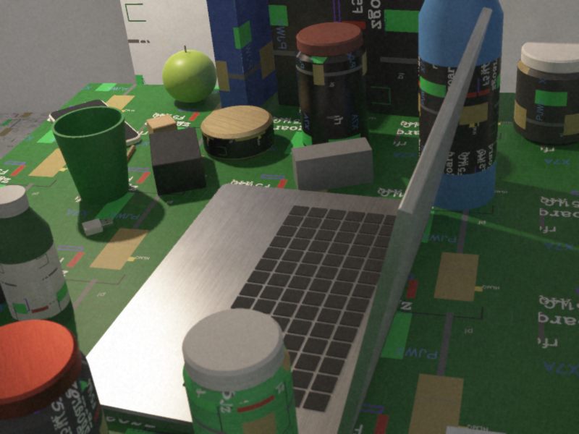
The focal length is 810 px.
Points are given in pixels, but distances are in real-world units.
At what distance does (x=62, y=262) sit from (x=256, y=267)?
19.9 centimetres

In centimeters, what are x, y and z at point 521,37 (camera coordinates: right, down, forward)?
(33.0, -25.6, 115.1)

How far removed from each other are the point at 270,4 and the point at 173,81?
16.5cm

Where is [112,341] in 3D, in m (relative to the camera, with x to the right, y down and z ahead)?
(-0.144, 0.101, 0.657)

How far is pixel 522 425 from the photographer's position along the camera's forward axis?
559 millimetres

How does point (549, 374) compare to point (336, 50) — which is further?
point (336, 50)

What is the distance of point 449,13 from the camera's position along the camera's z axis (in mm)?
707

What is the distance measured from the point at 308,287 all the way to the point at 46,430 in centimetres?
30.7

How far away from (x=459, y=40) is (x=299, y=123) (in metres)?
0.33

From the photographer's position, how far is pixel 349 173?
33.65 inches

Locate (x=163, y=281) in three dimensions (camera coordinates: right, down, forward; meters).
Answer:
(-0.113, 0.058, 0.722)

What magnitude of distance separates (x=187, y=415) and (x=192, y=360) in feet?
0.51

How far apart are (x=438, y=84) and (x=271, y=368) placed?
39.3cm

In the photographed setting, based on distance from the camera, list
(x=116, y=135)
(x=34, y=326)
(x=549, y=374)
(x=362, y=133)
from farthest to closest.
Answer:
(x=362, y=133) → (x=116, y=135) → (x=549, y=374) → (x=34, y=326)

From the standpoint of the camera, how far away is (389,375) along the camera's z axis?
0.61 metres

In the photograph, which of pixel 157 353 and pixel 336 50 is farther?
pixel 336 50

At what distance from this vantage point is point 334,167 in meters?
0.85

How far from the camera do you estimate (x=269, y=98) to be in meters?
1.08

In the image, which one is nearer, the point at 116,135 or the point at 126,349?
the point at 126,349

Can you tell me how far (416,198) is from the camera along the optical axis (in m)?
0.43

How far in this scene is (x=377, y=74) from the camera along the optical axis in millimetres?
981

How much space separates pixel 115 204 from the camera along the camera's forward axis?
87.3 centimetres

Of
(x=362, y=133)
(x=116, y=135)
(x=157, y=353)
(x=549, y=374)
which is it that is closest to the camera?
(x=549, y=374)
